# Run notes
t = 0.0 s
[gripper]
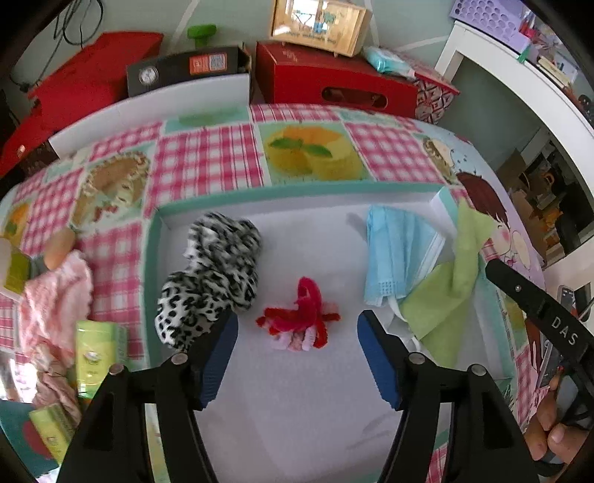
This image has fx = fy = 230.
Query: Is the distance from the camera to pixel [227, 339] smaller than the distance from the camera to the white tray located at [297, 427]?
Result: Yes
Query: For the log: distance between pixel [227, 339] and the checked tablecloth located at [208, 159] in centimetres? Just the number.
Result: 19.8
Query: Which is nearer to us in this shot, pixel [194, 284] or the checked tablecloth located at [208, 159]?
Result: pixel [194, 284]
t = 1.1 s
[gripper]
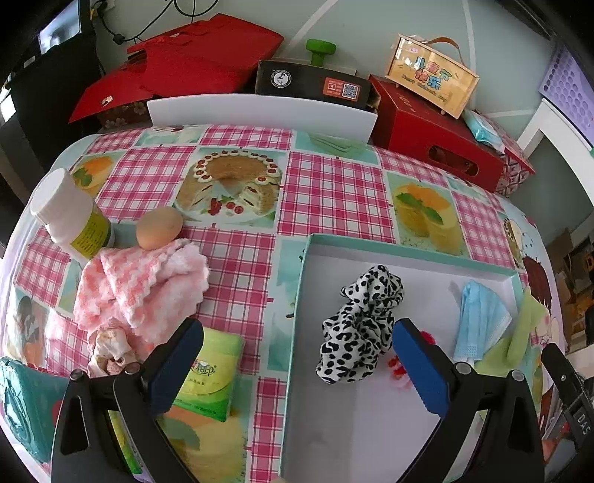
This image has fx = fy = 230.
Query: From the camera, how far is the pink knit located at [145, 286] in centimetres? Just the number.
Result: 14.5
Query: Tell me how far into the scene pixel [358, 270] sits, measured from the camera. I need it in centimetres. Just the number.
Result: 20.0
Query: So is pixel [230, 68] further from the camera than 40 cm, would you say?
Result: No
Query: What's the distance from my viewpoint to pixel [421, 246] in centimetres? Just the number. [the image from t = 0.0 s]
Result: 18.0
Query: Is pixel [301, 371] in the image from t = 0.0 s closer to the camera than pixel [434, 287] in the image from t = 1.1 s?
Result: Yes
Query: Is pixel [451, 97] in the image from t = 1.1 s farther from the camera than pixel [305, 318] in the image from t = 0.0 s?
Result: Yes
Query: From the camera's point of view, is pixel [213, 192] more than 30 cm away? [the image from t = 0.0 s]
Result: No
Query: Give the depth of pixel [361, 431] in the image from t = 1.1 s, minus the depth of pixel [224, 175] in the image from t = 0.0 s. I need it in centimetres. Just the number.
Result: -7.5
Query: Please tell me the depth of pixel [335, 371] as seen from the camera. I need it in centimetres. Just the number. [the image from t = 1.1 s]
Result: 11.9
